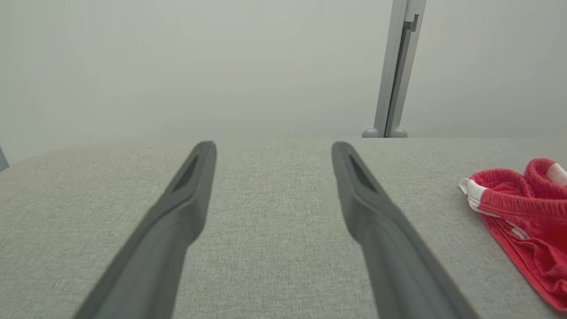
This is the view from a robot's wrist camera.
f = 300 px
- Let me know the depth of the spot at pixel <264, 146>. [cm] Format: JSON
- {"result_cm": 41.0}
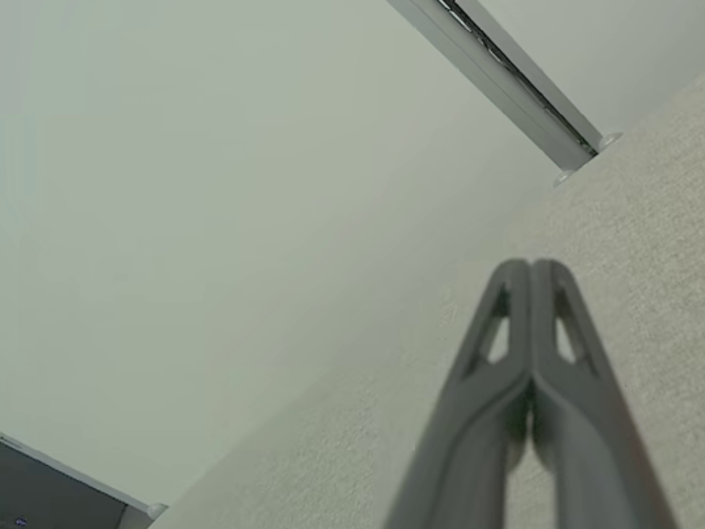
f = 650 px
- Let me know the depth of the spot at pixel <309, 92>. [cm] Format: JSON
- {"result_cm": 74.8}
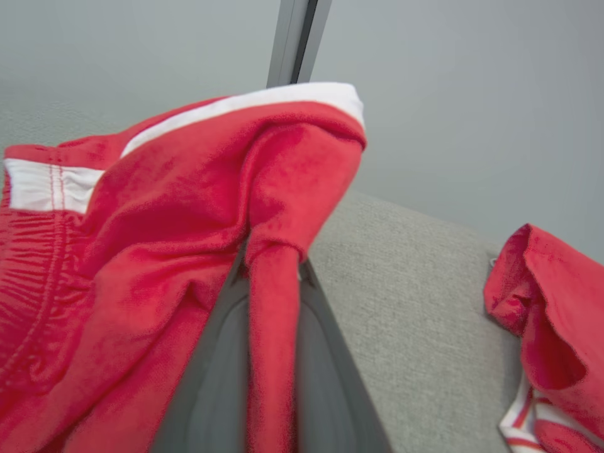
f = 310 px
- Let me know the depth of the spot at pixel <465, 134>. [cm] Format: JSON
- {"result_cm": 47.8}
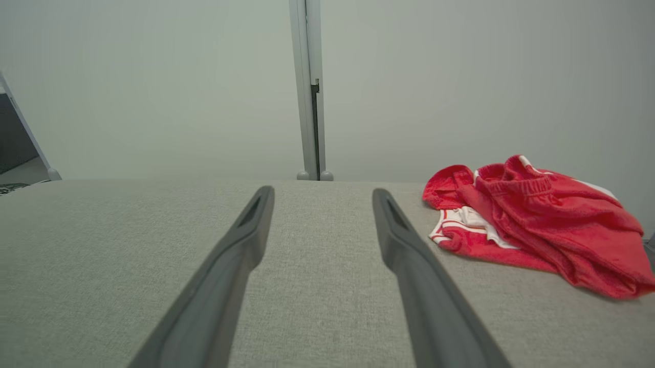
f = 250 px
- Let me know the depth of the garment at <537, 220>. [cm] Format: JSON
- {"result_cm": 24.2}
